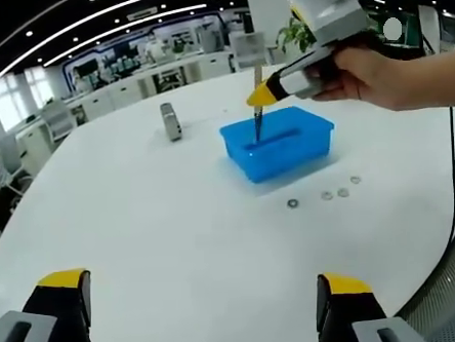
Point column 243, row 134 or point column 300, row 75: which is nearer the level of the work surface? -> point column 243, row 134
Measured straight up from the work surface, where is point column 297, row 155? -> 0.9 inches
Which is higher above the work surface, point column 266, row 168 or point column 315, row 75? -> point column 315, row 75
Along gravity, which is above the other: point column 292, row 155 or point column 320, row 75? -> point column 320, row 75
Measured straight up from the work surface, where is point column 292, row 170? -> 0.0 inches
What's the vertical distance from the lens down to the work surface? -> 8.2 inches
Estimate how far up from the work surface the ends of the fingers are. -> 3.8 inches
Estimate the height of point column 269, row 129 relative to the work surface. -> 0.9 inches
